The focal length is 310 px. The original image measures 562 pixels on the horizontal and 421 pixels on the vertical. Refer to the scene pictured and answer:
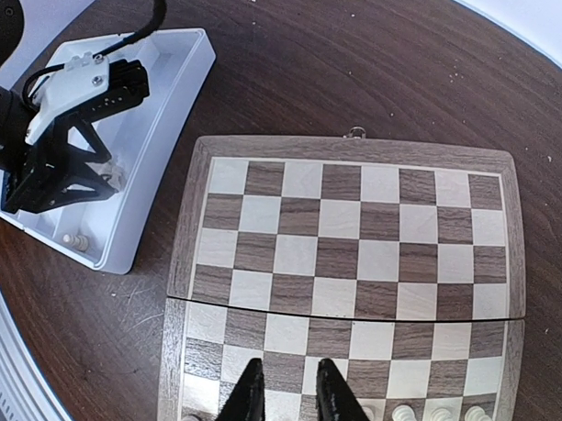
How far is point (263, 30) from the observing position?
0.33m

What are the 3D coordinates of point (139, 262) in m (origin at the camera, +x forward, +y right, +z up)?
(0.272, -0.134, -0.050)

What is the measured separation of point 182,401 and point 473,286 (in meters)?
0.24

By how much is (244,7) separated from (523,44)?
38.0cm

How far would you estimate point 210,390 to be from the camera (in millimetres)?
207

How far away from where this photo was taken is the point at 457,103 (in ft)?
0.89

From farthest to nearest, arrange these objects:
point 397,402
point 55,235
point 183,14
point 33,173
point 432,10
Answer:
point 183,14 > point 432,10 > point 55,235 > point 397,402 > point 33,173

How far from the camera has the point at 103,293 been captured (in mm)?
269

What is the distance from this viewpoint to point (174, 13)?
1.234 ft

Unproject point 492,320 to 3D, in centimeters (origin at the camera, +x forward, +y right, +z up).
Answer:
(18.9, 16.0, -8.4)

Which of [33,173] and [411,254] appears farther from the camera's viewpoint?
[411,254]

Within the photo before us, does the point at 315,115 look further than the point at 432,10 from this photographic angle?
No

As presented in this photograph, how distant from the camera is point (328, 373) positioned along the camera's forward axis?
0.08m

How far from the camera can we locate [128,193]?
0.25 m

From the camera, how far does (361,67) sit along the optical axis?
0.30m

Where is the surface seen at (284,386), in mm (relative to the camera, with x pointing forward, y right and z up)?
(201, 2, -127)

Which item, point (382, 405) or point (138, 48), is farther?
point (138, 48)

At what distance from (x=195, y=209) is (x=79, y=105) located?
0.12m

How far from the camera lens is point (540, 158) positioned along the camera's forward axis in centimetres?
24.0

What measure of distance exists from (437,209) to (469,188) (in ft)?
0.12

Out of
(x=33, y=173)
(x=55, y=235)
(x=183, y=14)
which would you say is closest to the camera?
(x=33, y=173)

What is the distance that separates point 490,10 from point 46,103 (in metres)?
0.52

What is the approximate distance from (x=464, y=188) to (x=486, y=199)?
0.02 metres
